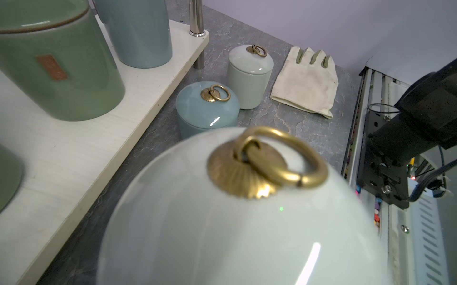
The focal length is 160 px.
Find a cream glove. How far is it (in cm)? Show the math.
Location: (306, 81)
Edges: (281, 70), (337, 88)
Span in pixels = sqrt((337 - 281)^2 + (88 - 70)^2) = 59 px
Real span: about 13.3 cm
Distance from the camera = focal length * real span / span in pixels = 160 * 13.3 / 59 = 36.1 cm
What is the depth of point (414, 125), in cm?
22.2
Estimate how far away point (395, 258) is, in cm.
19.9
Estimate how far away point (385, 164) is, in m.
0.26
